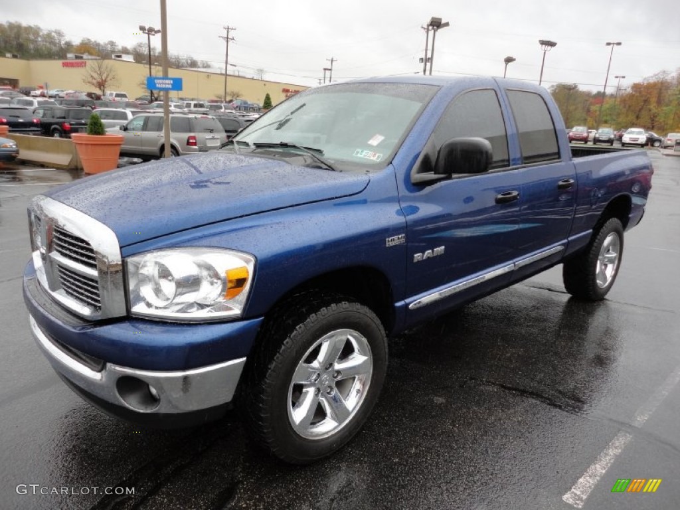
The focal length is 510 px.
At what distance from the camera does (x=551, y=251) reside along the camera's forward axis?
4.02 metres

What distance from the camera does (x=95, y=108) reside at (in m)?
27.3

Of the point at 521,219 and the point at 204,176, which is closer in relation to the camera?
the point at 204,176

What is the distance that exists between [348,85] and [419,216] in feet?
4.36

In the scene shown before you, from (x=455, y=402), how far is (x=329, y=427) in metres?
0.99

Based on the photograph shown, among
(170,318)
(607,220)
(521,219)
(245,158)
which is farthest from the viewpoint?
(607,220)

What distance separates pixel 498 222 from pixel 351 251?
134cm

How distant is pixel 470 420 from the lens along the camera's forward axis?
2963 mm

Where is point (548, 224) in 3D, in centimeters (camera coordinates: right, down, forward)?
(157, -23, 387)

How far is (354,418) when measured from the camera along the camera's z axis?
8.61ft

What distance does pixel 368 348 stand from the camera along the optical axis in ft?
8.48

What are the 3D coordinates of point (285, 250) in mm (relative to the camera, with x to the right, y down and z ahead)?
(-228, -21, 2131)

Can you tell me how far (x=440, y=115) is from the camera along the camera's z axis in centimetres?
301

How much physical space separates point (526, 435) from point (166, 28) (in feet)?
33.1

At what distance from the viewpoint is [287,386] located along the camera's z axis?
2225 millimetres

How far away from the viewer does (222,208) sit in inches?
85.0

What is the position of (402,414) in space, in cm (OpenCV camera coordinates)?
(37, 93, 300)

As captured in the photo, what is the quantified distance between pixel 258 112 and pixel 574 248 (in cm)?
4684

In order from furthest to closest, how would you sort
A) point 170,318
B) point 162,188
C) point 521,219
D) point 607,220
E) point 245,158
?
point 607,220 > point 521,219 > point 245,158 > point 162,188 > point 170,318

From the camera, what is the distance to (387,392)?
324 centimetres

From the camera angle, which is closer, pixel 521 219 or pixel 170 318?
pixel 170 318

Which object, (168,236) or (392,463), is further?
(392,463)

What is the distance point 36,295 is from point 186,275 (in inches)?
39.8
